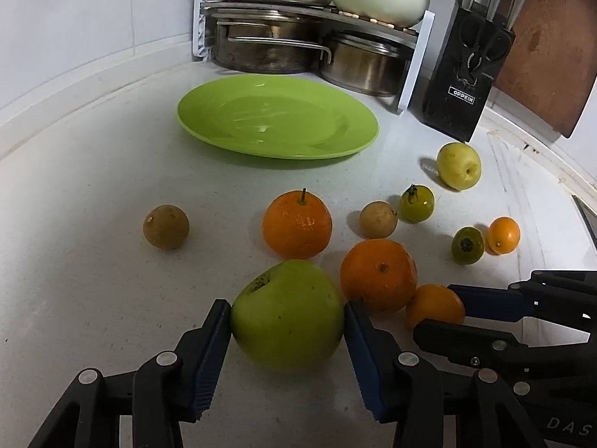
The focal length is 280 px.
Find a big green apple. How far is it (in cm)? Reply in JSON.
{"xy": [288, 315], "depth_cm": 9.7}
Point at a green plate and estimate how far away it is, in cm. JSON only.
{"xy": [268, 116], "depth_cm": 29.1}
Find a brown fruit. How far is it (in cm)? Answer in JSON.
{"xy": [165, 224], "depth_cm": 15.0}
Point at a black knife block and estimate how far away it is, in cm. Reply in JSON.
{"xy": [452, 107], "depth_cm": 32.8}
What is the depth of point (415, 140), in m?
0.320
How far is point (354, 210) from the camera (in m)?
0.210
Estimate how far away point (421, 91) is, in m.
0.467
